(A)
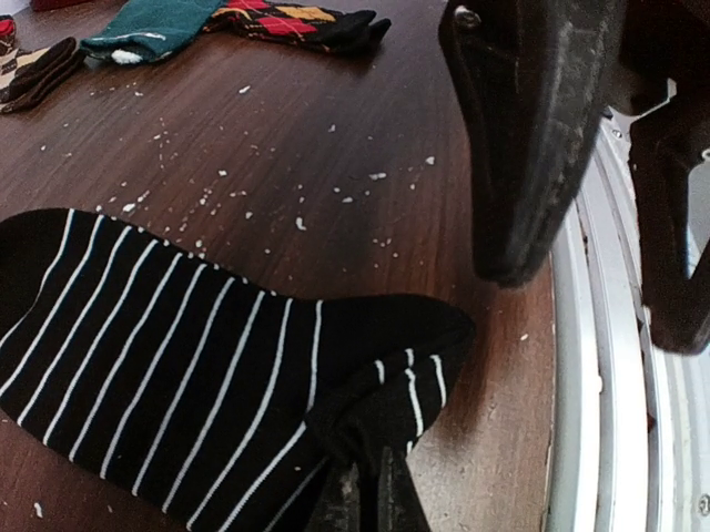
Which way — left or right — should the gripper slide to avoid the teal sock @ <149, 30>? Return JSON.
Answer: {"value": "right"}
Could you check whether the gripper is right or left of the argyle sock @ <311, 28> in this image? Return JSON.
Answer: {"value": "right"}
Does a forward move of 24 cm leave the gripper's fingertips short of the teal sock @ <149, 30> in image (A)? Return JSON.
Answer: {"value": false}
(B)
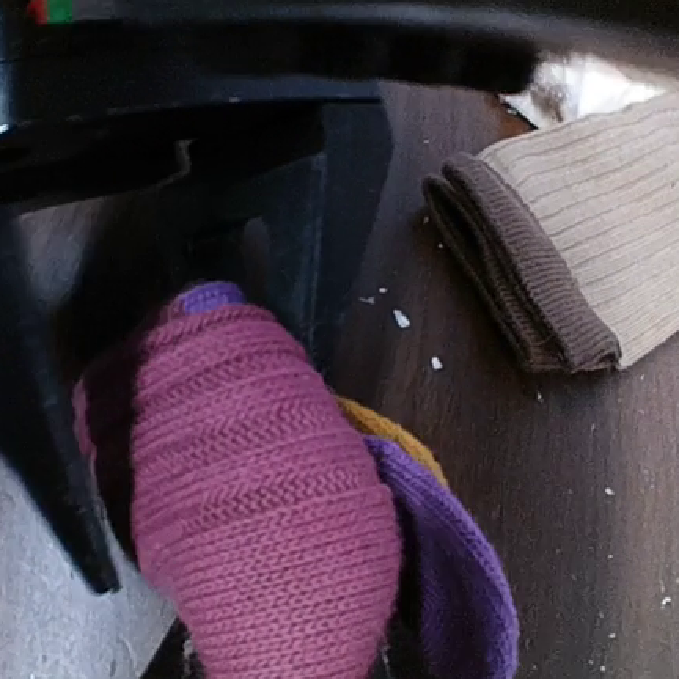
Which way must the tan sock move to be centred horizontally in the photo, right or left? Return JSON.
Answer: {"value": "left"}
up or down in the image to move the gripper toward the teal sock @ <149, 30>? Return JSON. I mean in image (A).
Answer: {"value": "up"}
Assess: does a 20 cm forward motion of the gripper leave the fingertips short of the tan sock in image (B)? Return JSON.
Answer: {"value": false}
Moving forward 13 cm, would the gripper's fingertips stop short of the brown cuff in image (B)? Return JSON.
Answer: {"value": false}
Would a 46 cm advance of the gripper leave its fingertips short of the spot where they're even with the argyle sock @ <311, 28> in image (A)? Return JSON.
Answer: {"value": false}
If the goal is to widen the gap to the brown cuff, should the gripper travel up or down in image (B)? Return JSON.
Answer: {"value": "down"}
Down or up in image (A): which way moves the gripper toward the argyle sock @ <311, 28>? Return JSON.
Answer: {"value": "up"}
